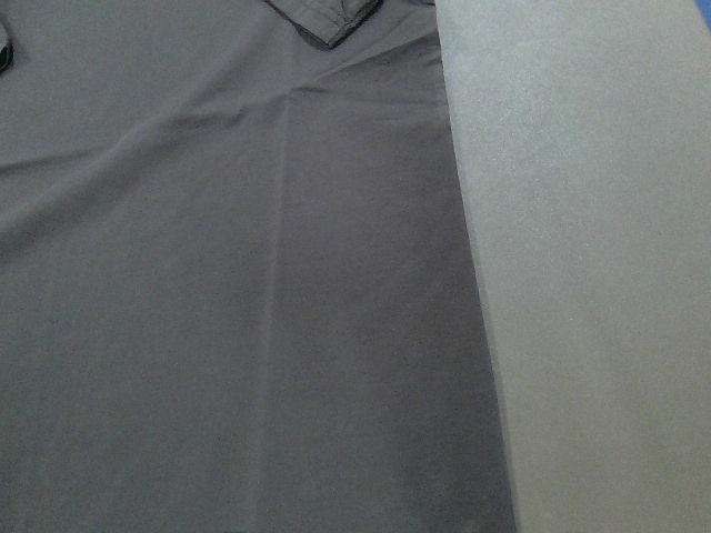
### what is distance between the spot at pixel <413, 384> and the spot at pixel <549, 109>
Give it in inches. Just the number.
7.4

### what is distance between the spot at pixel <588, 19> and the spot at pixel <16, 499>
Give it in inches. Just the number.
18.6

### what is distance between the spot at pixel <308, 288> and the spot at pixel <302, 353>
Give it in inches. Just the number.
1.6

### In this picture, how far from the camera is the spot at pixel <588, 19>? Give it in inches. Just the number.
12.9

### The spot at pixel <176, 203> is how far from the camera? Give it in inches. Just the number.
14.2

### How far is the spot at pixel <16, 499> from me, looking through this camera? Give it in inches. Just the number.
12.5

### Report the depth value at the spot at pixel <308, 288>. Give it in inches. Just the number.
12.4

